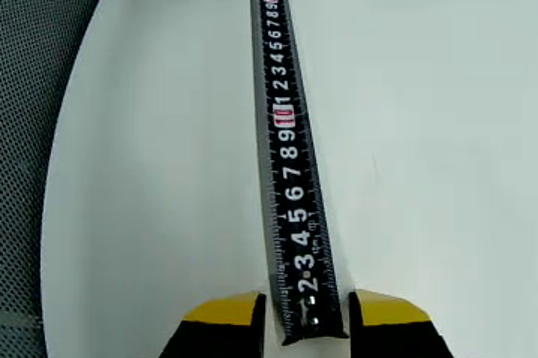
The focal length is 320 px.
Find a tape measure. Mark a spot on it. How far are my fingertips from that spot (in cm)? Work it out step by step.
Where the fingertips would meet: pixel (306, 290), depth ~ 12.5 cm
Tape measure: pixel (306, 297), depth ~ 11.7 cm
Forward = object depth - fingertip depth = 11.7 - 12.5 = -0.8 cm
Right of the fingertips ~ 0.0 cm
Down from the fingertips ~ -0.1 cm
Straight-line distance = sqrt(forward**2 + right**2 + down**2) = sqrt((-0.8)**2 + 0.0**2 + (-0.1)**2) = 0.8 cm
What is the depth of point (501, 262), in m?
0.127
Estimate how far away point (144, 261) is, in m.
0.135
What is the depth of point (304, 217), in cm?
13.3
